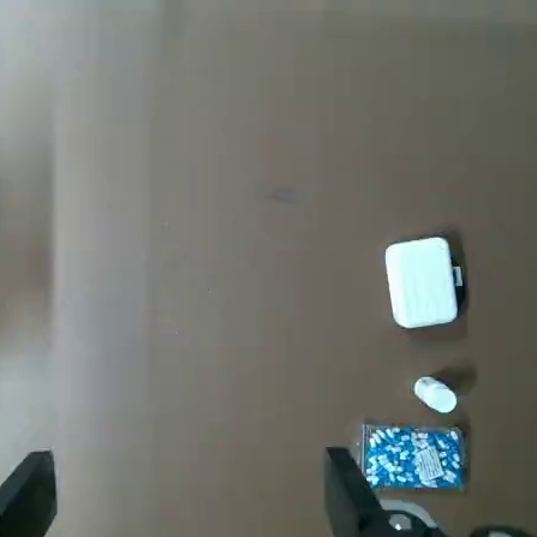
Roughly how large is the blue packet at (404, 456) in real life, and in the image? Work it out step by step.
Physical span ~ 13.5 cm
Edge pixels: (362, 456), (464, 456)
Span in pixels = 464 - 362 = 102 px
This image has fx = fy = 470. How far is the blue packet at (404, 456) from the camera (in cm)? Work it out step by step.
Distance = focal length * physical span / span in pixels = 470 * 13.5 / 102 = 62.2 cm
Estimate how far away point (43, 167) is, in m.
0.62
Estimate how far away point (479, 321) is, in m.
0.61
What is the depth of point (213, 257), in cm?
62.0
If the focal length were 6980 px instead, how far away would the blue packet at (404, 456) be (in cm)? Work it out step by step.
Distance = focal length * physical span / span in pixels = 6980 * 13.5 / 102 = 923.8 cm
